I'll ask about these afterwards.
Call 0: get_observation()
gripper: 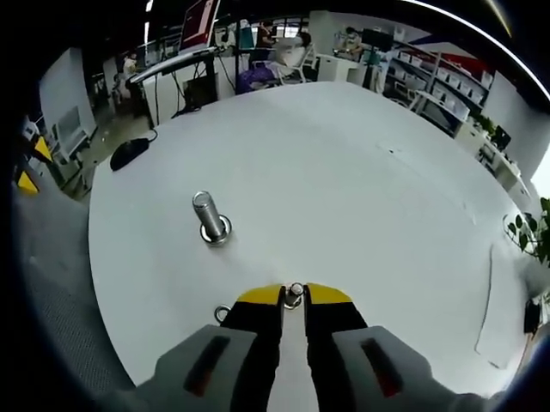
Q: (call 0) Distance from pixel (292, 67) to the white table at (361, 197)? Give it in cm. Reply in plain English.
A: The 3D distance between the white table at (361, 197) and pixel (292, 67) comes to 220.7 cm.
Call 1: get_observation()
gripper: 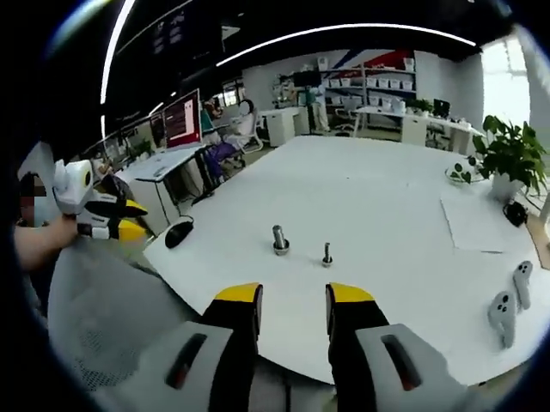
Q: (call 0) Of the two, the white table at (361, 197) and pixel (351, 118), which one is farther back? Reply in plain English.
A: Of the white table at (361, 197) and pixel (351, 118), the one with the larger depth is pixel (351, 118).
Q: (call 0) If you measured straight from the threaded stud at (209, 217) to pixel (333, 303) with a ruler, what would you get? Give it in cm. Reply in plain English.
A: As the crow flies, the threaded stud at (209, 217) to pixel (333, 303) is 12.4 cm.
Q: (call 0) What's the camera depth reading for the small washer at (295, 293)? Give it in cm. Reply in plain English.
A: By my estimate, the small washer at (295, 293) is 11.4 cm from the camera.
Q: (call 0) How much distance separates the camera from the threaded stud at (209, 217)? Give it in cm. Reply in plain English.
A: The threaded stud at (209, 217) lies at roughly 15.2 cm from the camera.
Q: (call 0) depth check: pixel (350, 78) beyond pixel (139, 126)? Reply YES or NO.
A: YES
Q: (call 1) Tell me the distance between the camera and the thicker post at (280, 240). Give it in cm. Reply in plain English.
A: In camera coordinates, the thicker post at (280, 240) has a depth of 36.8 cm.
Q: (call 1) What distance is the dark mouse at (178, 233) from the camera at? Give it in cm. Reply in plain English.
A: The dark mouse at (178, 233) lies at roughly 47.2 cm from the camera.
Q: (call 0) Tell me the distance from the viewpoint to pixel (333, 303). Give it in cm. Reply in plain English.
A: The camera sees pixel (333, 303) at a depth of 7.8 cm.
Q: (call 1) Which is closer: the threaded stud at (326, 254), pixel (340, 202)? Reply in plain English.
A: Of the threaded stud at (326, 254) and pixel (340, 202), the camera is closer to the threaded stud at (326, 254).
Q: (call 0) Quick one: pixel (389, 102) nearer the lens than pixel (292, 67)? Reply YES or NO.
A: YES
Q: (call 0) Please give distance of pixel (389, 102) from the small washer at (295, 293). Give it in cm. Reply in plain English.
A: The real-world distance between pixel (389, 102) and the small washer at (295, 293) is approximately 91.1 cm.
